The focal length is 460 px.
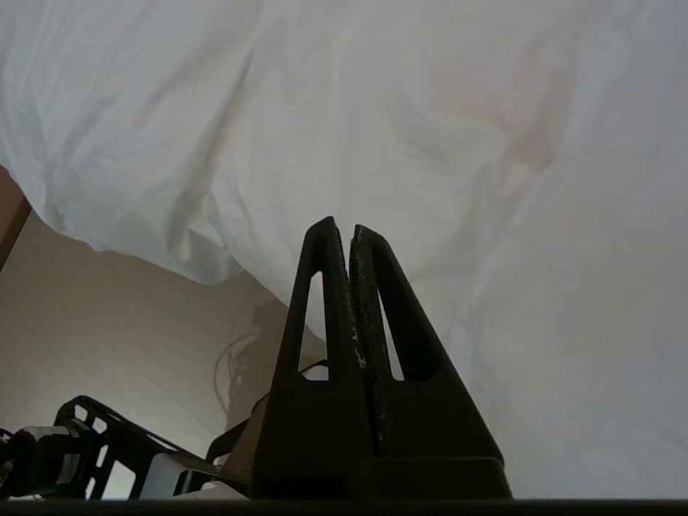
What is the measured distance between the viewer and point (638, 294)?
0.320 meters

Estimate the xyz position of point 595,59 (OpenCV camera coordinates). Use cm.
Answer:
(18.6, -14.7, 35.5)

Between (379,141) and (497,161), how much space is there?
0.333 ft

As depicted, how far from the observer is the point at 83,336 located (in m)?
1.571

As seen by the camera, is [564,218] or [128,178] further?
[128,178]

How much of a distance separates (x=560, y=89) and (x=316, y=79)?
0.711ft

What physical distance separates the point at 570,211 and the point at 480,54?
143mm

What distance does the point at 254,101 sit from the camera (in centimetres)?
50.1

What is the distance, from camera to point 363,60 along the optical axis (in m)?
0.404

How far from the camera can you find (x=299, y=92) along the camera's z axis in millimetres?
461

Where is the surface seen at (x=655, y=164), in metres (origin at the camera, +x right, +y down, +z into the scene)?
(0.207, -0.062, 0.321)

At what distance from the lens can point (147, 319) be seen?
141.4 centimetres

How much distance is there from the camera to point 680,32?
33.5cm

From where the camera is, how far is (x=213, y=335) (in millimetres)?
1269

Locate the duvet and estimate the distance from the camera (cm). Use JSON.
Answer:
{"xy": [498, 178], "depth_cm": 36.9}

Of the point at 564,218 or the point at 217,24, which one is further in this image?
the point at 217,24

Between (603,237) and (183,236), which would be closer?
(603,237)

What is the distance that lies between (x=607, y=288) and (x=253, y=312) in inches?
38.61
